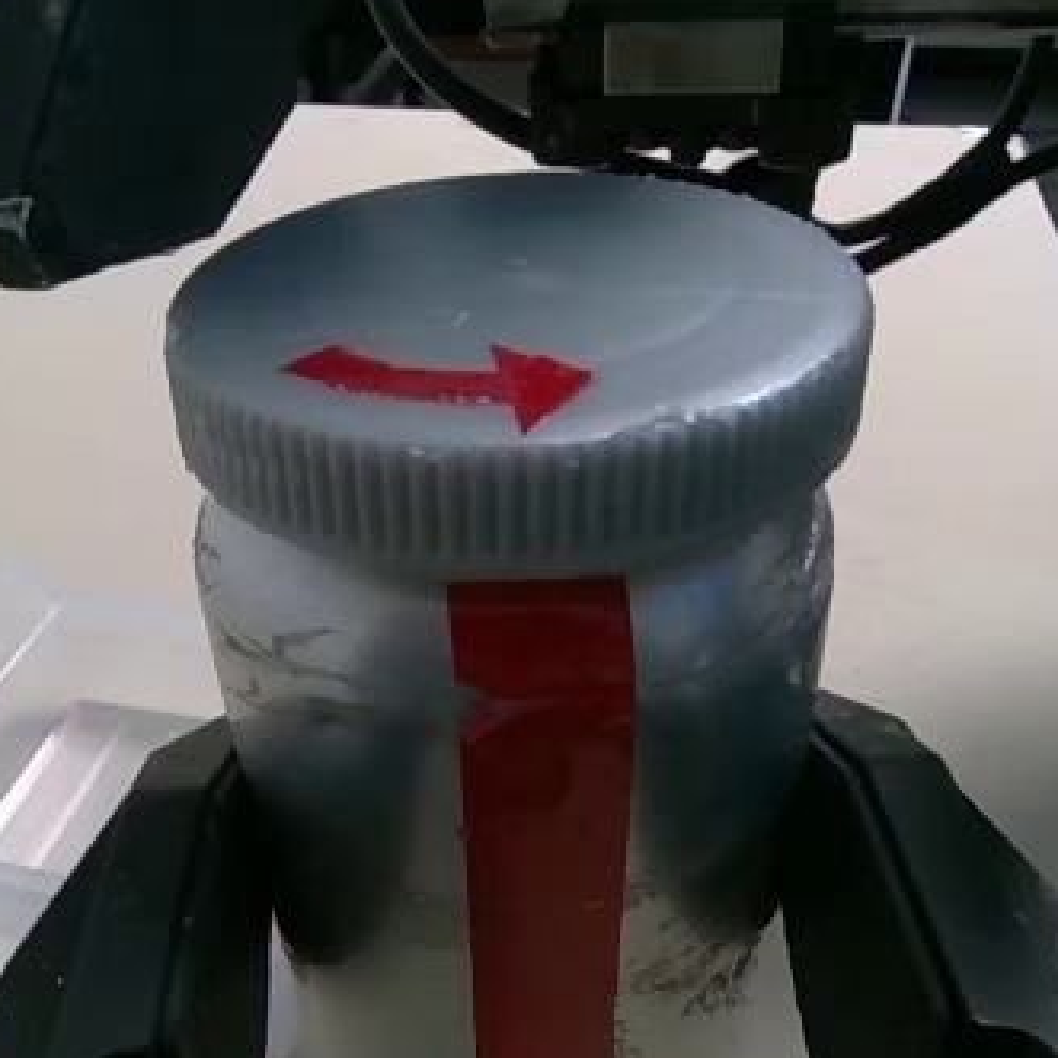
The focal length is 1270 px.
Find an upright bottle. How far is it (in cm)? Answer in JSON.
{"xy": [503, 765], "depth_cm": 8.9}
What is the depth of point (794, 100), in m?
0.16
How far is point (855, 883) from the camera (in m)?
0.10
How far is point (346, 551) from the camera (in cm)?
8.2
